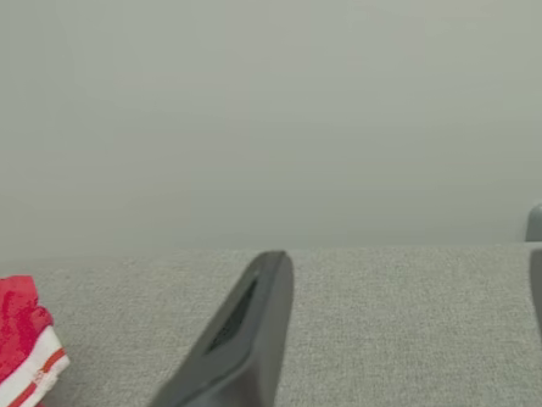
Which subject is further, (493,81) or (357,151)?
(357,151)

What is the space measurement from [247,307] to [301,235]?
2.207ft

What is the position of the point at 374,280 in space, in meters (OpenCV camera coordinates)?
(0.064, 0.049, 0.372)

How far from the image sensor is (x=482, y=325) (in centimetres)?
31.1

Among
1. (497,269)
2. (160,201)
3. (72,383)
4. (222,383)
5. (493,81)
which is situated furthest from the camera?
(160,201)

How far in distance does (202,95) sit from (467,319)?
462 millimetres

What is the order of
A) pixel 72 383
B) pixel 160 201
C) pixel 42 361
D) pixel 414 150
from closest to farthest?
pixel 42 361 < pixel 72 383 < pixel 414 150 < pixel 160 201

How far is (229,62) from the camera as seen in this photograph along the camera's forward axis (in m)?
0.681

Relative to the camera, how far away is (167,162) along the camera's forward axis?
74.7cm

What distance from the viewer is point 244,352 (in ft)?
0.271

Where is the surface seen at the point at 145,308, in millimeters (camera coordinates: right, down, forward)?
(-70, 61, 372)

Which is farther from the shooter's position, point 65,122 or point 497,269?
point 65,122

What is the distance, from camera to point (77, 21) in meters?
0.686

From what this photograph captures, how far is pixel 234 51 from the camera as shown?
675 millimetres

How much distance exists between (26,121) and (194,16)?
22.9 centimetres

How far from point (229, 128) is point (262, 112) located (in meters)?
0.043

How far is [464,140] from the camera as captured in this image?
68.0 cm

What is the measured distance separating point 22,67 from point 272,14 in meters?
0.273

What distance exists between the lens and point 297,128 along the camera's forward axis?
2.311 ft

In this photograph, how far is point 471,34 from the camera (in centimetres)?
62.4

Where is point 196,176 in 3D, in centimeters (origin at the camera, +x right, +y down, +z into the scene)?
(-8.3, -3.2, 75.2)

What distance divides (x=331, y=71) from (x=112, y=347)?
0.421 metres
